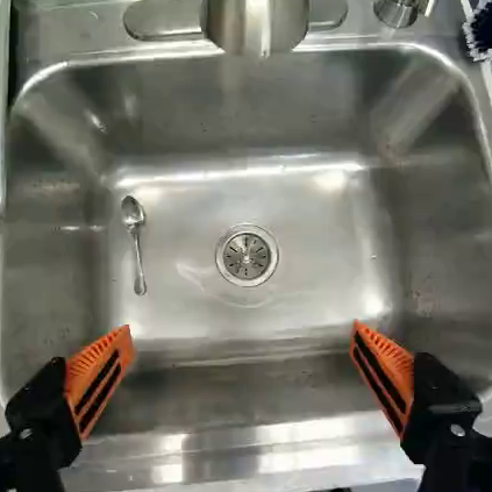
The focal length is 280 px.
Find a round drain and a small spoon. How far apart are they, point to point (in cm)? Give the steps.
Round drain: at (247, 249), depth ≈ 51.2 cm
Small spoon: at (133, 214), depth ≈ 48.9 cm
Gap in the image plane ≈ 20.9 cm
Depth gap = 51.2 - 48.9 = 2.3 cm
Total distance = √(gap in the image plane² + depth gap²) = √(20.9² + 2.3²) = 21.0 cm
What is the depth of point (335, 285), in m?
0.50
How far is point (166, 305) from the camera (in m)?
0.49
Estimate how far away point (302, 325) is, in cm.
49.0
